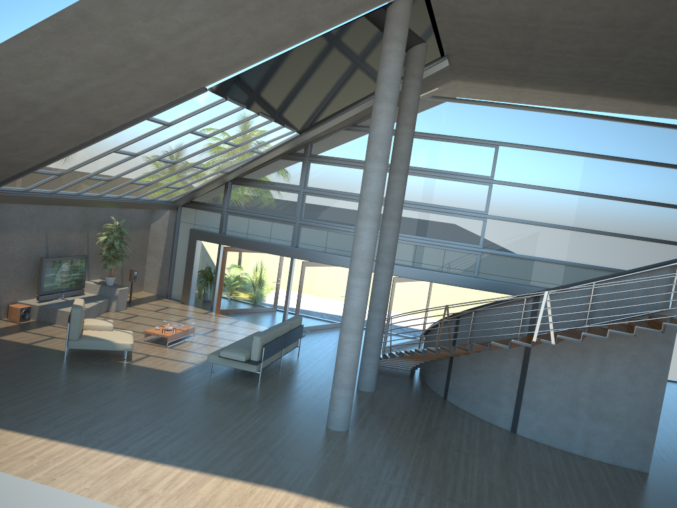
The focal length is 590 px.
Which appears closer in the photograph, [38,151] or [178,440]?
[178,440]

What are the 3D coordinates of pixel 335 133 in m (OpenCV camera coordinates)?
(-0.08, -3.27, 15.87)

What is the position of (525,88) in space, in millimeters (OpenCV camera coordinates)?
(4645, -4104, 14530)

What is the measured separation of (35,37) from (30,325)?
8291 millimetres

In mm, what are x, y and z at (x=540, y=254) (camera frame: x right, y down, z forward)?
(5140, 8, 14920)

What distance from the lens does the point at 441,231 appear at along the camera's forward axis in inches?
601

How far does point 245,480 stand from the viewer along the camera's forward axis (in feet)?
24.6

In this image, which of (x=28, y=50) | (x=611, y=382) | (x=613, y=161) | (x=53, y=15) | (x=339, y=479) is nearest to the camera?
(x=53, y=15)

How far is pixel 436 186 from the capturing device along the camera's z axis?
50.0 feet

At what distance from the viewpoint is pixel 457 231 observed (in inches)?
598

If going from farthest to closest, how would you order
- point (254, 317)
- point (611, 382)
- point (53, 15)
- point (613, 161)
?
point (254, 317), point (613, 161), point (611, 382), point (53, 15)

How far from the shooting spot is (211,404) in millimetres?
9924

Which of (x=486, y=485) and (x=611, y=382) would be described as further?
(x=611, y=382)

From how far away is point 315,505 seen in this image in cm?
714

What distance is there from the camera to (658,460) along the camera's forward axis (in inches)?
406

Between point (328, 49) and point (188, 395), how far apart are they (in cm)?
640

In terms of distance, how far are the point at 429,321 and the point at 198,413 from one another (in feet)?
40.7

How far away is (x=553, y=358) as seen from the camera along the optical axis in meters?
10.2

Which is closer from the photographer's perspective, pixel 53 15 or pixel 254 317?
pixel 53 15

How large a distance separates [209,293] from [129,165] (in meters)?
6.43

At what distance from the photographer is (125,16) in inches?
272

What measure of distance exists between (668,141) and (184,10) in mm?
12392

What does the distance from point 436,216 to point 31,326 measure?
996 cm
